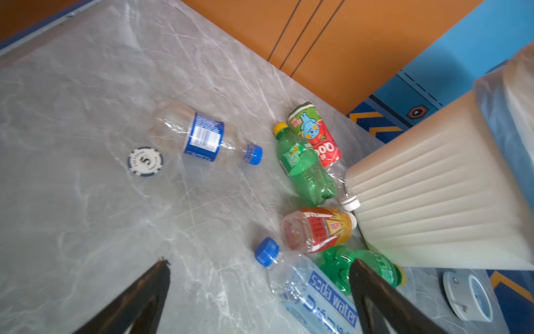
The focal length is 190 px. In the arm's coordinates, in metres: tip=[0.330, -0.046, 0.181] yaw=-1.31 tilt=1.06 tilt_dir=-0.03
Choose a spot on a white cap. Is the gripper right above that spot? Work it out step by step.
White cap: at (351, 203)
Spot straight below the gripper: (194, 276)
Gap right in the image ≈ 0.251 m
Gap up in the image ≈ 0.108 m
Image right, in the arm's axes = (cos(yaw), sin(yaw)) = (cos(-1.31), sin(-1.31)) = (0.258, -0.966)
Image up, in the arm's axes = (-sin(yaw), cos(yaw)) = (0.966, 0.258)
Move = gap right × image right + gap up × image up = 0.251 × (0.258, -0.966) + 0.108 × (0.966, 0.258) = (0.169, -0.215) m
Target = tip + move = (0.330, -0.046) + (0.169, -0.215) = (0.499, -0.261) m
Length of the move = √(0.169² + (-0.215)²) = 0.273 m
Lined up (within 0.02 m)? 0.273 ≥ 0.02, so no
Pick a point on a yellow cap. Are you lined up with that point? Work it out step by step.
Yellow cap: at (280, 125)
Spot straight below the gripper: (194, 276)
Gap right in the image ≈ 0.116 m
Gap up in the image ≈ 0.236 m
Image right, in the arm's axes = (cos(yaw), sin(yaw)) = (cos(-1.31), sin(-1.31)) = (0.258, -0.966)
Image up, in the arm's axes = (-sin(yaw), cos(yaw)) = (0.966, 0.258)
Move = gap right × image right + gap up × image up = 0.116 × (0.258, -0.966) + 0.236 × (0.966, 0.258) = (0.258, -0.051) m
Target = tip + move = (0.330, -0.046) + (0.258, -0.051) = (0.588, -0.097) m
Length of the move = √(0.258² + (-0.051)²) = 0.263 m
Lined up (within 0.02 m)? 0.263 ≥ 0.02, so no
